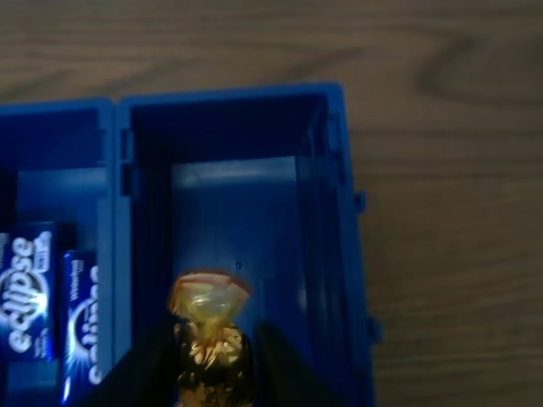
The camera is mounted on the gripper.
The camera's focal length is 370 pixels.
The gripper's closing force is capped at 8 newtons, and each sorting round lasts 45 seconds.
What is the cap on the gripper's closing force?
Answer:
The closing force is capped at 8 newtons.
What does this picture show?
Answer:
It shows a gripper holding a gold-wrapped item over a blue bin, next to another bin containing blue eclipse packs.
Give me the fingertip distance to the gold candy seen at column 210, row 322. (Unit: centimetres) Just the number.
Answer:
1.5
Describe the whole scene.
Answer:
Two blue plastic bins sit side by side on a brown wooden surface. The left one holds blue packs marked "eclipse", and a shiny gold-wrapped item is held between dark gripper fingers over the right one. The lighting is dim.
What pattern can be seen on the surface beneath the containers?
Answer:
It has a streaky wood grain pattern.
